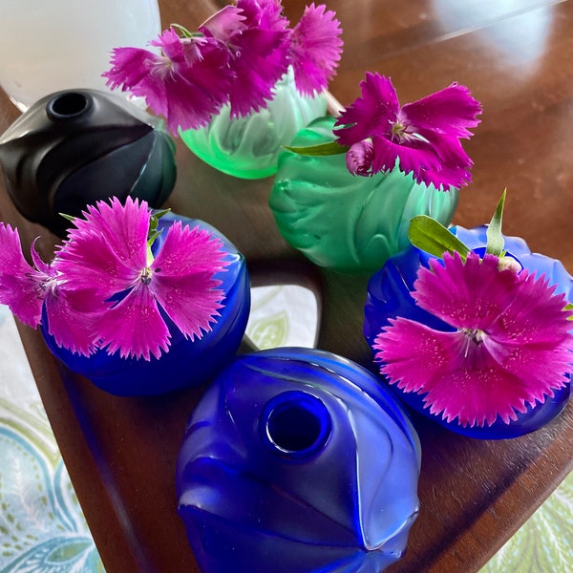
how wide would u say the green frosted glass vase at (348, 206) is 5 centimetres
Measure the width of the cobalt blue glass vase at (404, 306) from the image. 6 centimetres
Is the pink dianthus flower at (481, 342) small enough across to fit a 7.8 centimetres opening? Yep
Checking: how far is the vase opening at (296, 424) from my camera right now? 22 centimetres
